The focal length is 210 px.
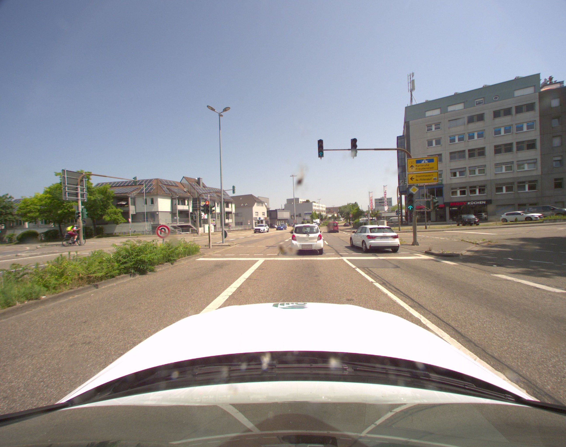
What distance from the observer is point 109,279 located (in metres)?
5.73

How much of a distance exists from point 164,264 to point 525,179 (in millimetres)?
50887

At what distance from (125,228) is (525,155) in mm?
70516

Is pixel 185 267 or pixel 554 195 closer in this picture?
pixel 185 267

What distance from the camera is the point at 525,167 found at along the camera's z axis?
1342 inches

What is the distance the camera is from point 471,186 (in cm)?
3721

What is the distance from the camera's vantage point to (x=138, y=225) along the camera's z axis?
40191mm

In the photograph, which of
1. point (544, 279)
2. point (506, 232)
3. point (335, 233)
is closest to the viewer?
point (544, 279)

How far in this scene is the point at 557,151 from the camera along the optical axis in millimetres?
32345

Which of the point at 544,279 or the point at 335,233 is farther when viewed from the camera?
the point at 335,233

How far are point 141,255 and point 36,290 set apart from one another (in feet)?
8.83

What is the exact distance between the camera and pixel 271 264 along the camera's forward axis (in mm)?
7987

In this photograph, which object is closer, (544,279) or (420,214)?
(544,279)

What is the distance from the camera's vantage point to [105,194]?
3767cm

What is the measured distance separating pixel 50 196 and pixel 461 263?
190 ft

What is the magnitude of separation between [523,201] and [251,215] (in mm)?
63191

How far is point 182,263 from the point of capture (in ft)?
29.1

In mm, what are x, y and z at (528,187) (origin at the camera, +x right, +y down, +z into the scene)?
(38836, -5498, 33993)

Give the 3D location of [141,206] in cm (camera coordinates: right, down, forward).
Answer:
(-2868, -311, 4165)

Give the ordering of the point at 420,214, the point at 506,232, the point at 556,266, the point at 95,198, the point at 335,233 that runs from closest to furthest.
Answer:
the point at 556,266 < the point at 506,232 < the point at 335,233 < the point at 95,198 < the point at 420,214

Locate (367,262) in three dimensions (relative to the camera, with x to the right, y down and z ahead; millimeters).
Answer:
(3050, 1516, 8000)

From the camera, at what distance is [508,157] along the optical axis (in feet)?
114

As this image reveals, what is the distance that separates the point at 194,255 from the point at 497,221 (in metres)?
43.7
